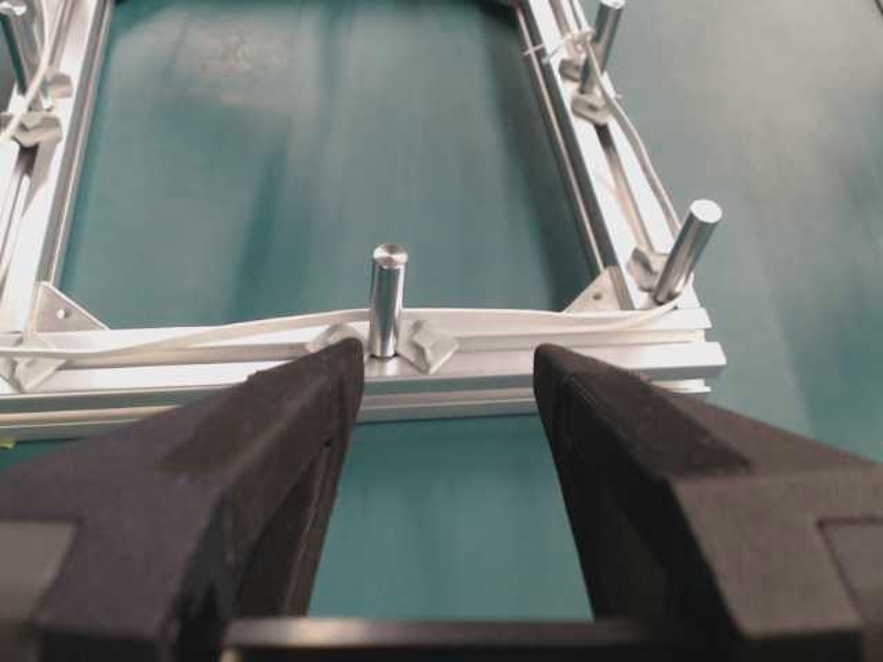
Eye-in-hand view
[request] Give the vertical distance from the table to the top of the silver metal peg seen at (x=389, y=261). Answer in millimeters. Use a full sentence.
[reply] Measured up from the table, the highest point of the silver metal peg seen at (x=389, y=261) is at 79 mm.
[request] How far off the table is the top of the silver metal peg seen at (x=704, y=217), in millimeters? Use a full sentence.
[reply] Measured up from the table, the highest point of the silver metal peg seen at (x=704, y=217) is at 79 mm.
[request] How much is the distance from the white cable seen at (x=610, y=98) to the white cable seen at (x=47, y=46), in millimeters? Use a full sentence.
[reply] The distance of the white cable seen at (x=610, y=98) from the white cable seen at (x=47, y=46) is about 295 mm.
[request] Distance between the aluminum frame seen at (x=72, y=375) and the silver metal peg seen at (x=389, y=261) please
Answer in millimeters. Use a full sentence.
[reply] Going straight from the aluminum frame seen at (x=72, y=375) to the silver metal peg seen at (x=389, y=261) covers 128 mm.
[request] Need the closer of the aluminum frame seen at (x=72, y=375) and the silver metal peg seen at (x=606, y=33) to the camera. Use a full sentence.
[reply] The nearer to the camera, of the aluminum frame seen at (x=72, y=375) and the silver metal peg seen at (x=606, y=33), is the aluminum frame.
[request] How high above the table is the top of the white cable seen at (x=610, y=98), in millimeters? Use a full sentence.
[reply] Measured up from the table, the highest point of the white cable seen at (x=610, y=98) is at 44 mm.
